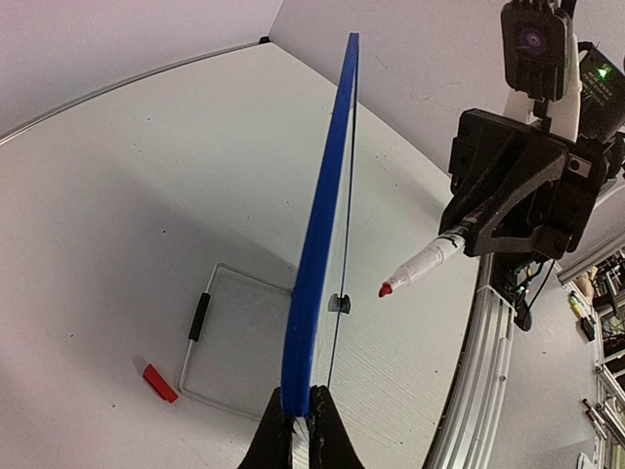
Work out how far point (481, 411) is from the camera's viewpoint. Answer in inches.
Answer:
15.6 inches
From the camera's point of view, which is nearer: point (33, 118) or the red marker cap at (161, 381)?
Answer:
the red marker cap at (161, 381)
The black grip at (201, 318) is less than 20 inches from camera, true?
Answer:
yes
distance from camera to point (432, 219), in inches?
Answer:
24.2 inches
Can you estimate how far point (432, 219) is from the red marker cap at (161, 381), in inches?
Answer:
21.2 inches
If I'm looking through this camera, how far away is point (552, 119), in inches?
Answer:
6.0 inches
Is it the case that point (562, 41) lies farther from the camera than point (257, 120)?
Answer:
no
